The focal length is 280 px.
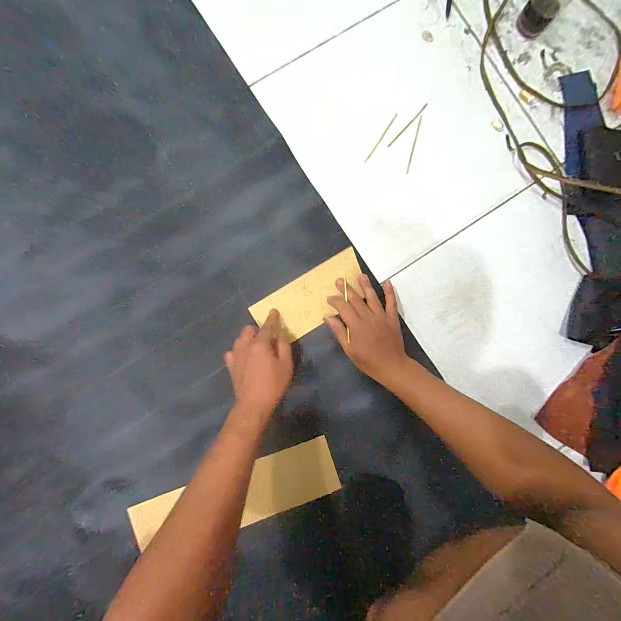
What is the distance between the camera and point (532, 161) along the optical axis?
19.24 inches

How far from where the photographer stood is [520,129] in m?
0.487

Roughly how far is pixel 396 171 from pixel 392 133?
65 millimetres

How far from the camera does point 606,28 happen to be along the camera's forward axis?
20.22 inches

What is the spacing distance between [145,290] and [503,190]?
63.5cm

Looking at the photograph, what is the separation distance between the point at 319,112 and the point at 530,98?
371mm

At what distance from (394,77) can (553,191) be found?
33.7 cm

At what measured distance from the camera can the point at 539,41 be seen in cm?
50.7

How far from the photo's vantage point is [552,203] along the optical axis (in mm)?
490

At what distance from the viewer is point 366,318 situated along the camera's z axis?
428 mm

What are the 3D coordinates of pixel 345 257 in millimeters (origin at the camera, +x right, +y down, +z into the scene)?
(57, -88, 470)

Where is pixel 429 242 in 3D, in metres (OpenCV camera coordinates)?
(0.202, -0.116, 0.485)

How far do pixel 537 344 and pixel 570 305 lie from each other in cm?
8.8

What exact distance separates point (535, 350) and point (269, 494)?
503mm

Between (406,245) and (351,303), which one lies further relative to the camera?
(406,245)

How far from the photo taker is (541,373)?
48.8 centimetres

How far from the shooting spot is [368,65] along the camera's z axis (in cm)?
49.4

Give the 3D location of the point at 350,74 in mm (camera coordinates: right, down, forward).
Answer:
(70, -412, 497)

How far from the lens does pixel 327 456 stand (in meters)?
0.454

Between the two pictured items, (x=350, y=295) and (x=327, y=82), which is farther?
(x=327, y=82)

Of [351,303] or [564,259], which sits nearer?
[351,303]
